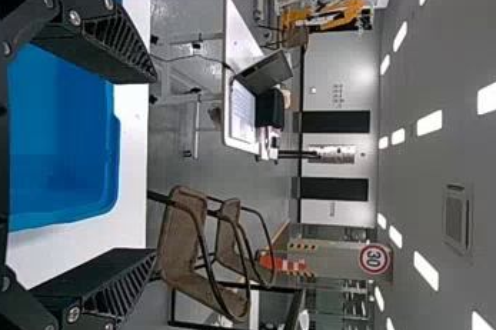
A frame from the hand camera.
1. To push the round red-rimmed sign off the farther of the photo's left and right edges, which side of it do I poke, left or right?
Right
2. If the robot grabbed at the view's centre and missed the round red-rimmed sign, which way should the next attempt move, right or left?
Right
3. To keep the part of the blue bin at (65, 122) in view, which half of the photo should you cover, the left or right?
Right
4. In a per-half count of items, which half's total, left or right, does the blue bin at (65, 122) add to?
Left
